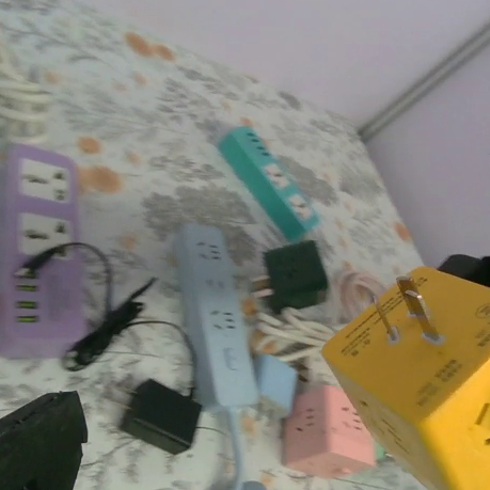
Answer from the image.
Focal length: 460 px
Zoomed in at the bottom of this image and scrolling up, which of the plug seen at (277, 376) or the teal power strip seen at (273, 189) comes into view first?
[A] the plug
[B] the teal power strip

A

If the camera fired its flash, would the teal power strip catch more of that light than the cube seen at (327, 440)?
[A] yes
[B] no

B

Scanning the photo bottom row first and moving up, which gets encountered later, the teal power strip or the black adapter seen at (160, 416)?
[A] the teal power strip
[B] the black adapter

A

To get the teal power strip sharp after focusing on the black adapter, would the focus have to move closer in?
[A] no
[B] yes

A

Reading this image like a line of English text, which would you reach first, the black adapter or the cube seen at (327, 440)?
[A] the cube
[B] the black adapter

B

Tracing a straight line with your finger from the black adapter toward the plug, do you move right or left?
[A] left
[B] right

B

